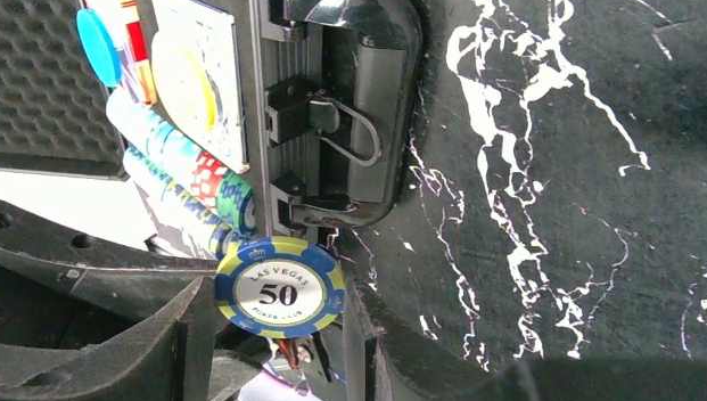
Q: Estimate depth: the point at [403, 370].
A: 11 centimetres B: 7 centimetres
A: B: 7 centimetres
Q: What is the depth value of the point at [519, 270]?
A: 15 centimetres B: 25 centimetres
A: B: 25 centimetres
Q: Estimate how far from the lens the point at [636, 283] is.
A: 21 centimetres B: 44 centimetres C: 10 centimetres
A: A: 21 centimetres
Q: Say the depth of the point at [667, 32].
A: 9 centimetres B: 16 centimetres
A: B: 16 centimetres
Q: Find the depth of the point at [163, 176].
A: 165 centimetres B: 80 centimetres C: 39 centimetres D: 343 centimetres
A: C: 39 centimetres
Q: Could you estimate how far the point at [191, 42] is from the camera?
A: 26 centimetres B: 18 centimetres
A: A: 26 centimetres
Q: Distance of the point at [58, 88] relative to the point at [163, 176]?
A: 32 centimetres B: 14 centimetres
A: B: 14 centimetres
Q: What is the distance between the camera and the point at [58, 88]?
A: 12 centimetres B: 22 centimetres C: 42 centimetres
A: C: 42 centimetres
